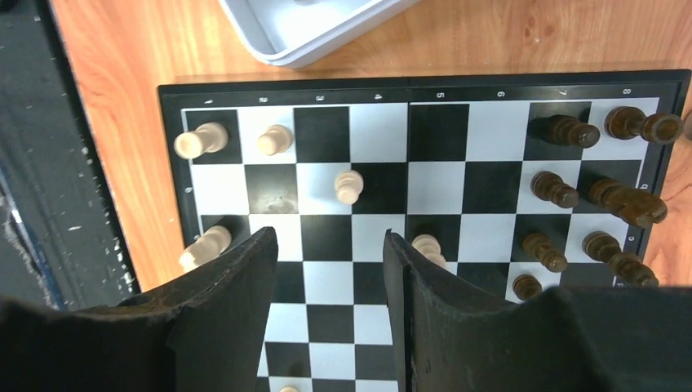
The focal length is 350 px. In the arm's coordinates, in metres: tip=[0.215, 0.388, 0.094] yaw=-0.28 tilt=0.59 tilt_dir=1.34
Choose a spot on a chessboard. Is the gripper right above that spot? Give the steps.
Chessboard: at (438, 142)
Spot straight below the gripper: (336, 195)
Offset right in the picture ≈ 0.058 m
Offset up in the picture ≈ 0.031 m
Picture right, in the arm's axes = (cos(yaw), sin(yaw)) = (cos(-0.28), sin(-0.28)) = (0.961, -0.276)
Picture up, in the arm's axes = (-sin(yaw), cos(yaw)) = (0.276, 0.961)
Move = offset right × picture right + offset up × picture up = 0.058 × (0.961, -0.276) + 0.031 × (0.276, 0.961) = (0.064, 0.014) m
New position = tip + move = (0.215, 0.388) + (0.064, 0.014) = (0.279, 0.402) m
Length of the move = √(0.064² + 0.014²) = 0.066 m
Lined up (within 0.02 m)? 0.066 ≥ 0.02, so no
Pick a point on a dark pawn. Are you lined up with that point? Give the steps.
Dark pawn: at (551, 189)
Spot straight below the gripper: (336, 195)
Offset right in the picture ≈ 0.113 m
Offset up in the picture ≈ 0.010 m
Picture right, in the arm's axes = (cos(yaw), sin(yaw)) = (cos(-0.28), sin(-0.28)) = (0.961, -0.276)
Picture up, in the arm's axes = (-sin(yaw), cos(yaw)) = (0.276, 0.961)
Move = offset right × picture right + offset up × picture up = 0.113 × (0.961, -0.276) + 0.010 × (0.276, 0.961) = (0.111, -0.022) m
New position = tip + move = (0.215, 0.388) + (0.111, -0.022) = (0.326, 0.366) m
Length of the move = √(0.111² + (-0.022)²) = 0.113 m
Lined up (within 0.02 m)? 0.113 ≥ 0.02, so no
